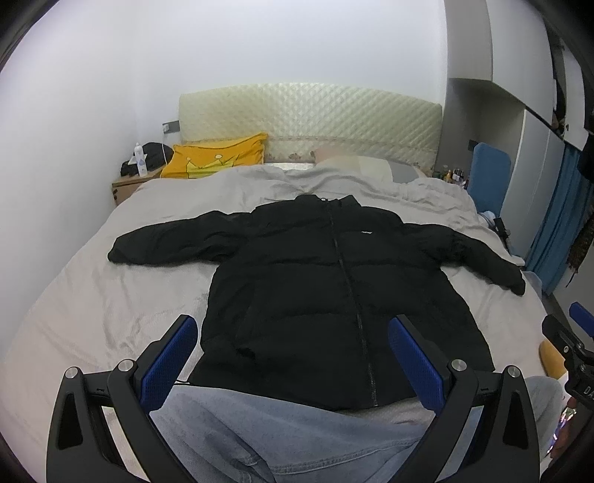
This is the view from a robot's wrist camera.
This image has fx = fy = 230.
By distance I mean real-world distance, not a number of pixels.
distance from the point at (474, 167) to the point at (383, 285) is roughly 1.068 m
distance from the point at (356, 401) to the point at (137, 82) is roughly 2.109 m
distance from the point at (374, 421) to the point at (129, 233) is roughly 0.812 m
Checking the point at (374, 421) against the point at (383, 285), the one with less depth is the point at (374, 421).
